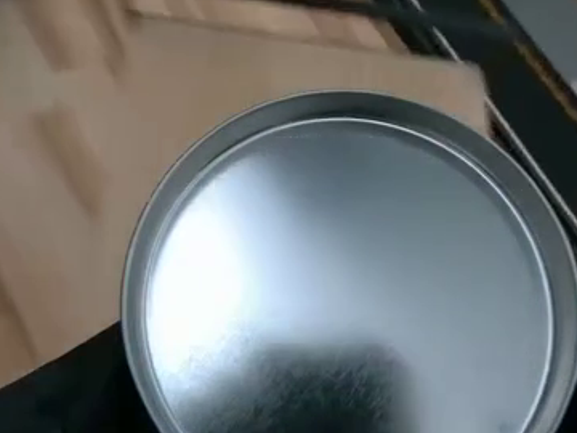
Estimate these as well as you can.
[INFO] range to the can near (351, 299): 8cm
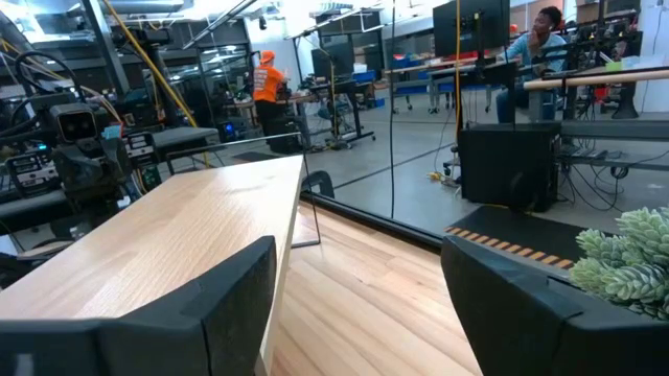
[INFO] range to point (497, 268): 8cm
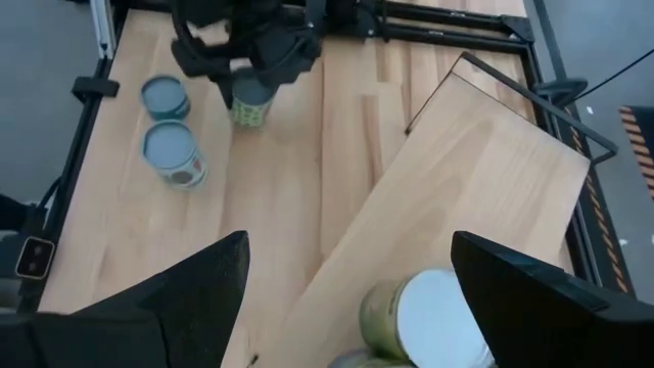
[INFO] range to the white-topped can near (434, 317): 21cm
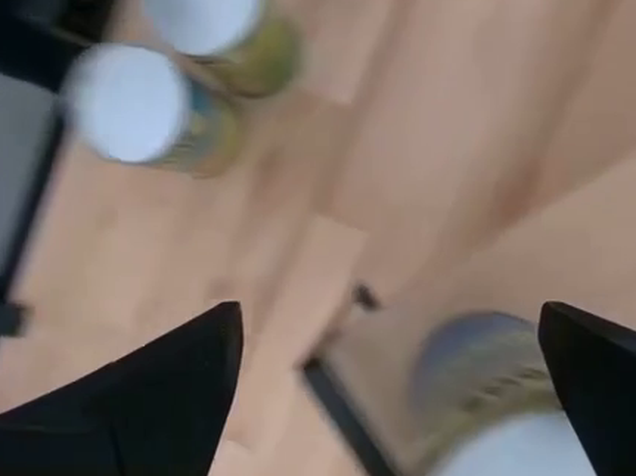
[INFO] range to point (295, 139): 35cm
